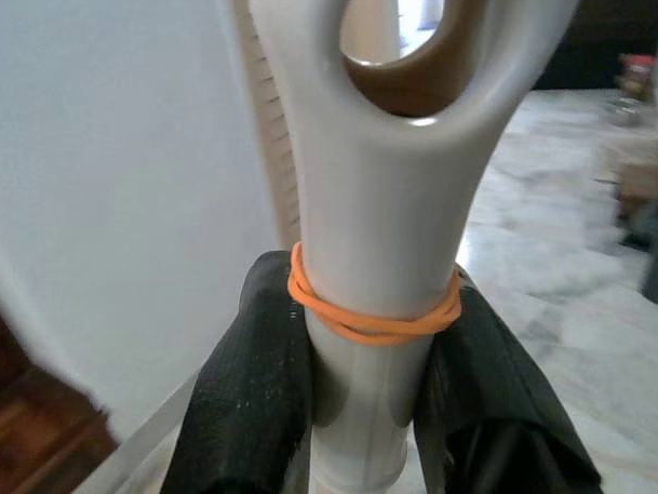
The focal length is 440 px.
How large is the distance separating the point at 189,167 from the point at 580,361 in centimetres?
92.1

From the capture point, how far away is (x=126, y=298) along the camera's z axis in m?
0.790

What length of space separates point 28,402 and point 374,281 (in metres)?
1.010

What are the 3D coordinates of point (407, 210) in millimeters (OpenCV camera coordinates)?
(11, -5, 63)

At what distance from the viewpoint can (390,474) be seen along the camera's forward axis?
0.320 feet

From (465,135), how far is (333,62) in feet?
0.070

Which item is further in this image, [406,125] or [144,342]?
[144,342]

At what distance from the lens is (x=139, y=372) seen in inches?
33.42

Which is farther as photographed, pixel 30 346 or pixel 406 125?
pixel 30 346

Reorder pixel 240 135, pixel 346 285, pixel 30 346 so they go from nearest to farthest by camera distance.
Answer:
pixel 346 285
pixel 30 346
pixel 240 135

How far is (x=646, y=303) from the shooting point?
43.22 inches

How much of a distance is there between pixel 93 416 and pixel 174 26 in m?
0.711

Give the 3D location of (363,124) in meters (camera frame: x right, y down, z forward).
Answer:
(0.005, -0.017, 0.061)

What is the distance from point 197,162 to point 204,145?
1.50 inches

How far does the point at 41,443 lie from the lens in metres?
0.776

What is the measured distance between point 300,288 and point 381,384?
20 millimetres

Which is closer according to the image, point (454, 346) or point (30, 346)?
point (454, 346)

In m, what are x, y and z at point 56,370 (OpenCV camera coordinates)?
(-0.467, 0.211, 0.757)

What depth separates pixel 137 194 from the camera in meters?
0.765

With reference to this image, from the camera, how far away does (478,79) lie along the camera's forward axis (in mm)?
65

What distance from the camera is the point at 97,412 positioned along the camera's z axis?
0.798 meters

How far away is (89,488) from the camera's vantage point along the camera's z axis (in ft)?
2.677

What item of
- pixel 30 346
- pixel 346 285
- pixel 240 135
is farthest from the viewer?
pixel 240 135
